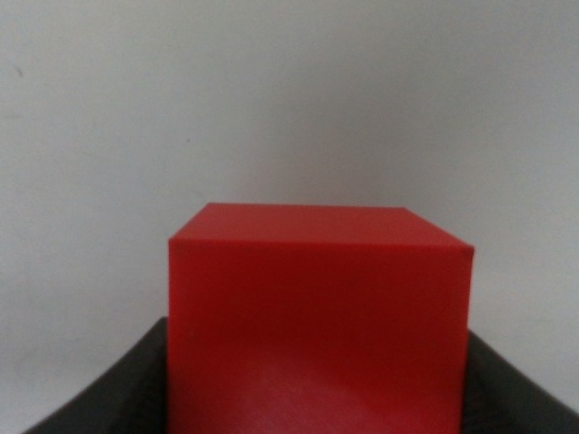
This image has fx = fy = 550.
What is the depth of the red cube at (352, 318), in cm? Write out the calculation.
True span: about 5.3 cm
Endpoints: (169, 318), (466, 318)
Span in pixels = 466 - 169 = 297 px
Depth = focal length * true span / span in pixels = 550 * 5.3 / 297 = 9.8 cm
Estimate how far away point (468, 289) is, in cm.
10.1
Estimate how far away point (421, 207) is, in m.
0.174
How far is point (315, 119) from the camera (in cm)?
16.7
